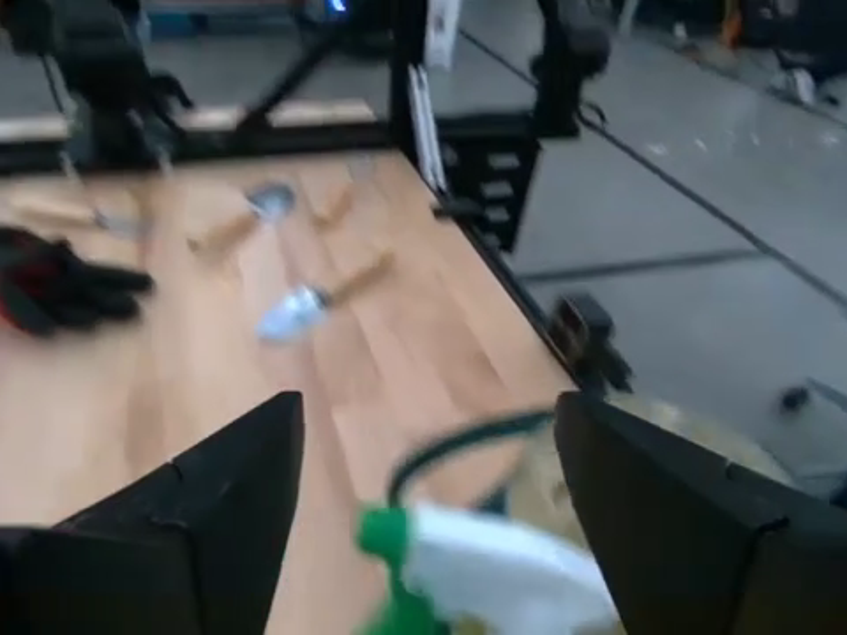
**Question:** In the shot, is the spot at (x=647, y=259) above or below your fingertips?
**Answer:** In the shot, the spot at (x=647, y=259) is above the fingertips.

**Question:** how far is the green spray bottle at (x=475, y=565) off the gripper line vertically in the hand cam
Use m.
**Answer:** Around 0.057 metres down, I think.

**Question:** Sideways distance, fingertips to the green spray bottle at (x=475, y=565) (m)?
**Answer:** About 0.015 metres to the right, I think.

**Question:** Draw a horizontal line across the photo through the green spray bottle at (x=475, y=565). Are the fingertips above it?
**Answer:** Yes.

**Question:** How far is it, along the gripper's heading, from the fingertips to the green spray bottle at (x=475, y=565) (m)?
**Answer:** I'd say 0.024 metres.

